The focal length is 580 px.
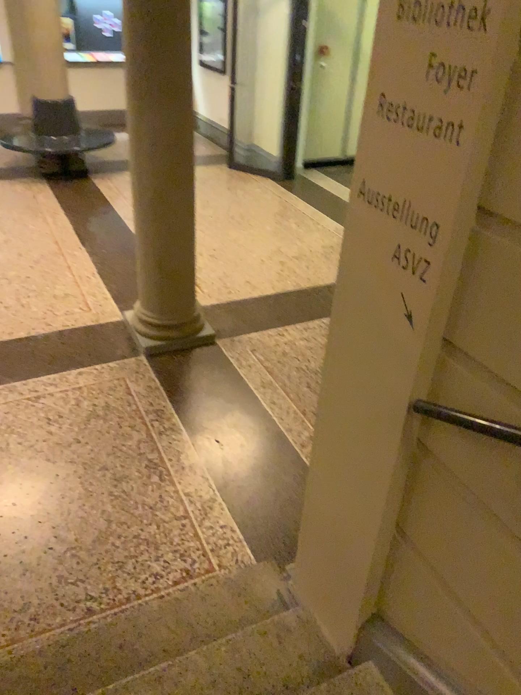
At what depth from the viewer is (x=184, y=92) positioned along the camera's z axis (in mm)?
3297

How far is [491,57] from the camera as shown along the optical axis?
3.28 ft

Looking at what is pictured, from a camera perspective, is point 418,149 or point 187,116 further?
point 187,116

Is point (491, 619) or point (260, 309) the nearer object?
point (491, 619)

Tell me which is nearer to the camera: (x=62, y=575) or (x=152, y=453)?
(x=62, y=575)

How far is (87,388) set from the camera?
3.62 m

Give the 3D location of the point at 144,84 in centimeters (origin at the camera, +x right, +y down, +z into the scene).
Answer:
(-64, -143, 322)

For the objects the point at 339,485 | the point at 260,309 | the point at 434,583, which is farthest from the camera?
the point at 260,309

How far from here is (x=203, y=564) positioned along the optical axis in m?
2.56

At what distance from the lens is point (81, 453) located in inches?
123

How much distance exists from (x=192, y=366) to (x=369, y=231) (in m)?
2.67

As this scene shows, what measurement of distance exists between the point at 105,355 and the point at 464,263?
3.10 meters

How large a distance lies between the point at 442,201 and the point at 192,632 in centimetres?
178

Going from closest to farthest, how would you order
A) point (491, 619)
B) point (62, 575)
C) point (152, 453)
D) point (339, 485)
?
point (491, 619)
point (339, 485)
point (62, 575)
point (152, 453)

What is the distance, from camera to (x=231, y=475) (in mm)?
3059

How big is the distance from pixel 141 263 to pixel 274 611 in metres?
2.46

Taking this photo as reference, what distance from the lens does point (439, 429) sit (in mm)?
1372

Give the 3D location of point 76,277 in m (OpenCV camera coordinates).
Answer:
(-1.49, -0.51, 4.70)

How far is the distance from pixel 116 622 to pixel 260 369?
1.97m

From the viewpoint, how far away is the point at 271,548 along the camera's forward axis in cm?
265

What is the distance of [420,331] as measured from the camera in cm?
128

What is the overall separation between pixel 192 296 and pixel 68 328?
3.17ft

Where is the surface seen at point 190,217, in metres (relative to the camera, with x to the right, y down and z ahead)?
(-0.45, -0.79, 3.74)
